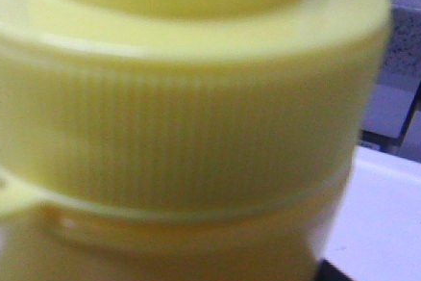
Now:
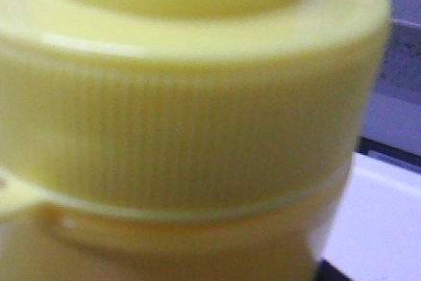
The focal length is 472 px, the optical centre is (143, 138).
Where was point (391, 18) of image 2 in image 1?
out of view
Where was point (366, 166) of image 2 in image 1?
hidden
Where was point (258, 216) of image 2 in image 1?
moved
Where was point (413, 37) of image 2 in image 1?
hidden
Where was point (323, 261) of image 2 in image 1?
on the gripper
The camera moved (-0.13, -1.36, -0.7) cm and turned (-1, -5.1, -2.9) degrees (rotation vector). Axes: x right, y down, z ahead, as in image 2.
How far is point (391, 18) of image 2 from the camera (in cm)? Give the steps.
Match in image 1: out of view, so can't triangulate
Estimated depth ≈ 26.6 cm
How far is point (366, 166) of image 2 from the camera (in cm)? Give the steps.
Match in image 1: hidden, so can't triangulate
Estimated depth ≈ 31.9 cm
